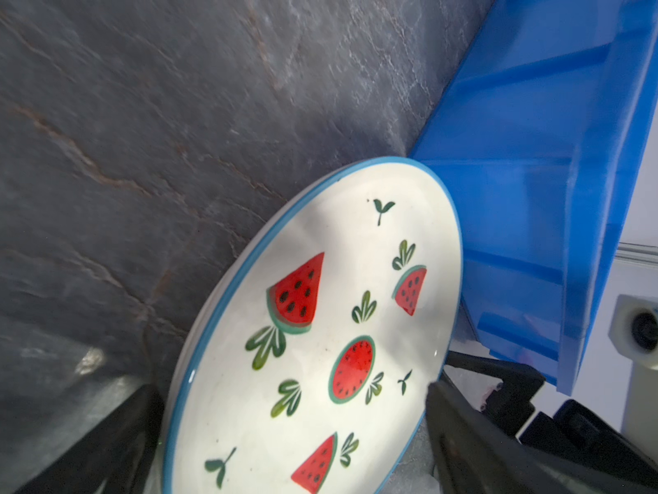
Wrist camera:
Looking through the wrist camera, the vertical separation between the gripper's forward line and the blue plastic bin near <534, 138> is 6.9 cm up.
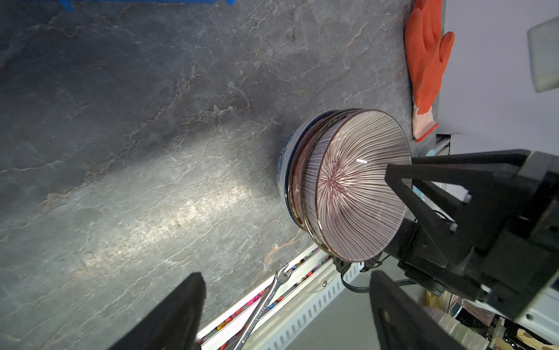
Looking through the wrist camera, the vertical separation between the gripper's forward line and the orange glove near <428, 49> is 11.0 cm up.
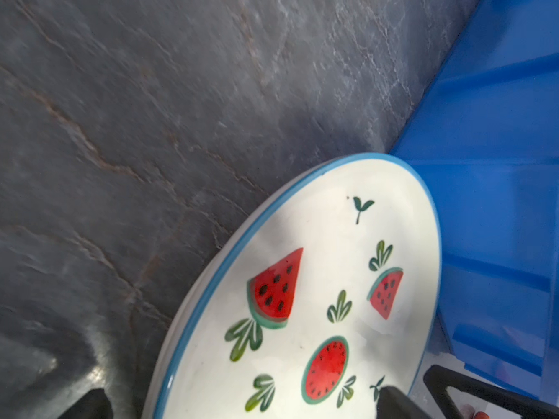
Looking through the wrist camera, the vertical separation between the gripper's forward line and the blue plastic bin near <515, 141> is 6.7 cm up.
